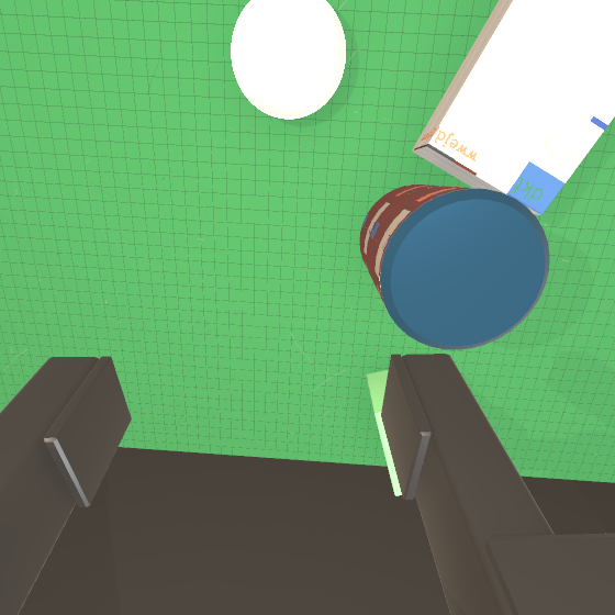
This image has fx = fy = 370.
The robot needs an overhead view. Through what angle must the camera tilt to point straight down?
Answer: 20 deg.
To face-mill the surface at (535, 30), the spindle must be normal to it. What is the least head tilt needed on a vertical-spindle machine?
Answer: 0 deg.
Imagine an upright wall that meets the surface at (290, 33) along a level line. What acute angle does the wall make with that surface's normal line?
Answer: 0 deg.
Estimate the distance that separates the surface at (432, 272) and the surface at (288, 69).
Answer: 16.4 cm.
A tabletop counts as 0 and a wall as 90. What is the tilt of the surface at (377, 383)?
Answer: 90 deg.
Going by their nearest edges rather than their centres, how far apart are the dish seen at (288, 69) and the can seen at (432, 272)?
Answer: 6.8 cm.
